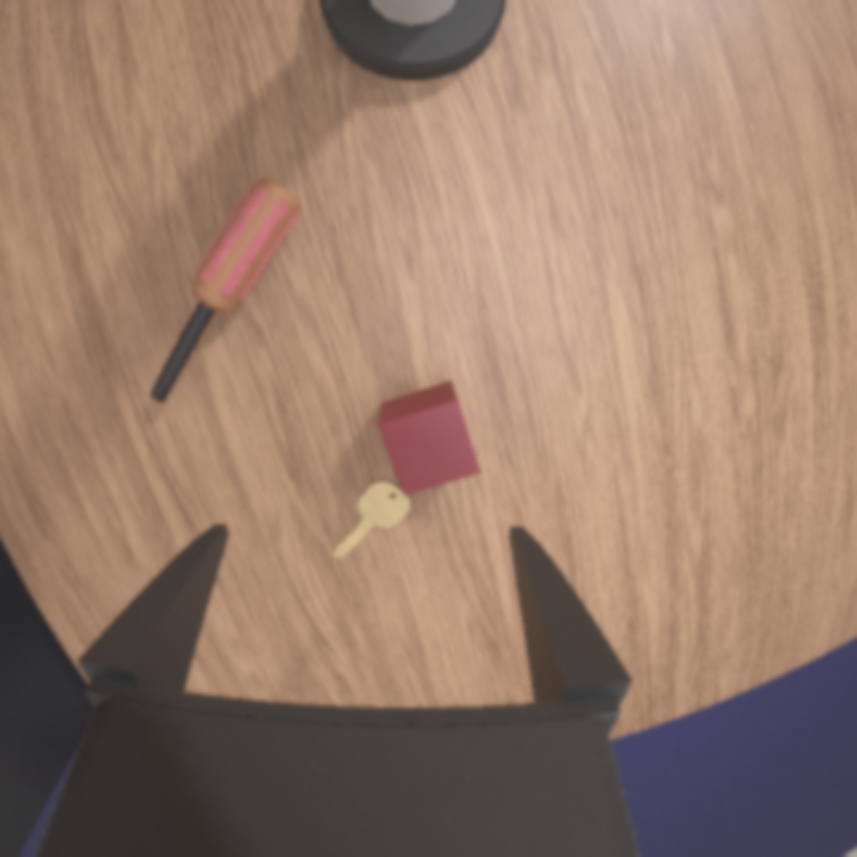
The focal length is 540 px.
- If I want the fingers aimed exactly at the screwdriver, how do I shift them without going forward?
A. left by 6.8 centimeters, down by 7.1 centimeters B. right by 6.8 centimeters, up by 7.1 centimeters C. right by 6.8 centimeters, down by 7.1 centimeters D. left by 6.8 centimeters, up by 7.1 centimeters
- D.
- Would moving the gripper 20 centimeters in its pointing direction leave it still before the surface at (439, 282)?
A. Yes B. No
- B.
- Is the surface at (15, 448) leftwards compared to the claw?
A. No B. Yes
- B.
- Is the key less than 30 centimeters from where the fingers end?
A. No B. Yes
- B.
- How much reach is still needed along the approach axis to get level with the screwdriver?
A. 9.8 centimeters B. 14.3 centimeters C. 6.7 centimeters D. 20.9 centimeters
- A.
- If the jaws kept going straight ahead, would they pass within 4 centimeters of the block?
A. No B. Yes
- B.
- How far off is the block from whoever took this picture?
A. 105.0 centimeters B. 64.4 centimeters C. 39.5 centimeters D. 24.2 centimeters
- D.
